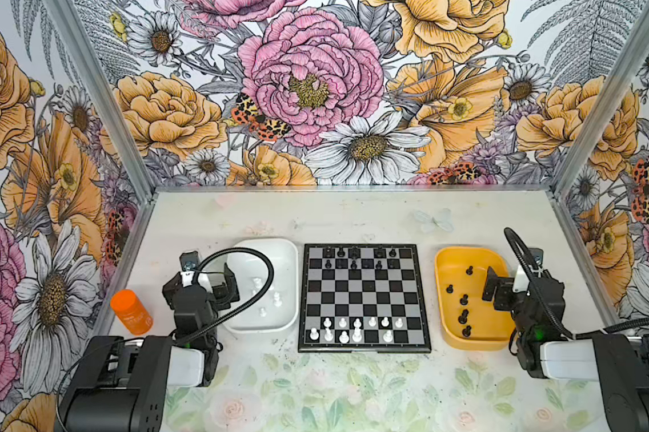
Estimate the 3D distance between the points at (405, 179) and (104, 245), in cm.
82.6
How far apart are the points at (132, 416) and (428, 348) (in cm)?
62.0
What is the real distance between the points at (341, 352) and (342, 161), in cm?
54.4
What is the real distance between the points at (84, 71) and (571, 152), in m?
1.239
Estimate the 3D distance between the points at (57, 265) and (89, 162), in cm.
25.6
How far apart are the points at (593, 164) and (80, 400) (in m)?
1.220
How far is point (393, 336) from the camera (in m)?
0.933
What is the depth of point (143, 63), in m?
0.998
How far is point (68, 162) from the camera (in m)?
0.921
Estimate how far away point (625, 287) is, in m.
1.015
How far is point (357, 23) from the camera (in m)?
0.937
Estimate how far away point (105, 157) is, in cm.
107.7
